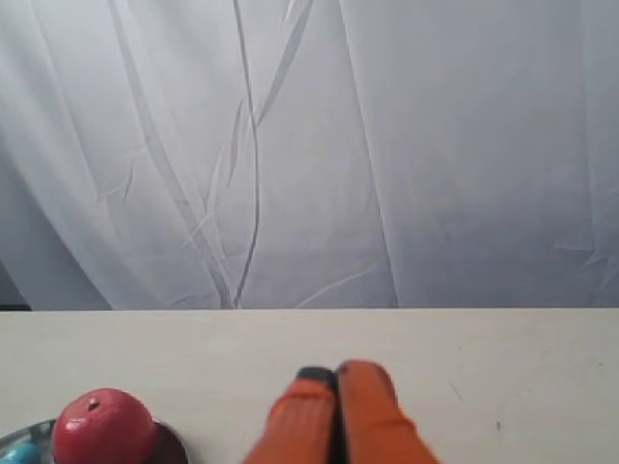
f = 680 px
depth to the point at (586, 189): 748 mm
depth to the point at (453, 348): 660 mm
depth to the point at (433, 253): 856 mm
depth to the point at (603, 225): 758 mm
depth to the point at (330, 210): 885 mm
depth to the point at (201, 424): 639 mm
